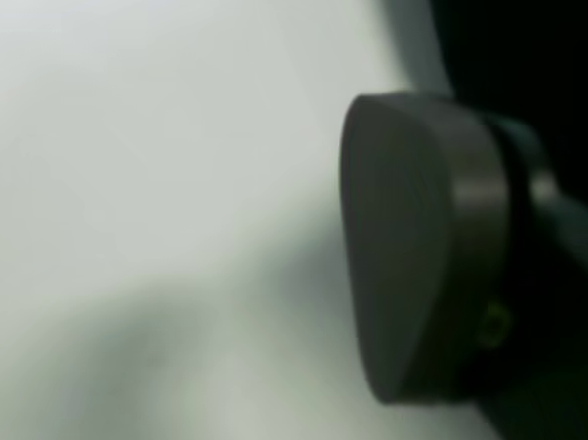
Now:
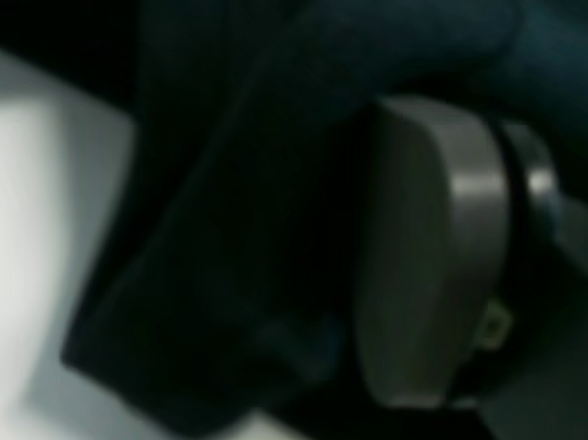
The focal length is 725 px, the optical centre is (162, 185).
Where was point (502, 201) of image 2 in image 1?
on the gripper
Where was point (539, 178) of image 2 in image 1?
on the gripper
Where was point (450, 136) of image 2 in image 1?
on the gripper
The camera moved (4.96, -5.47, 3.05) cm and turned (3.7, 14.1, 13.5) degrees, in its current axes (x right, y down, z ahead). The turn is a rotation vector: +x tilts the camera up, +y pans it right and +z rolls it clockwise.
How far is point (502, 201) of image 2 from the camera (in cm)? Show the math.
Same point in image 1: it moves with the camera, so can't triangulate
Depth by eye ≈ 7.4 cm
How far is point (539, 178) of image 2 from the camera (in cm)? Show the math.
Same point in image 1: it moves with the camera, so can't triangulate
Depth by eye ≈ 7.5 cm
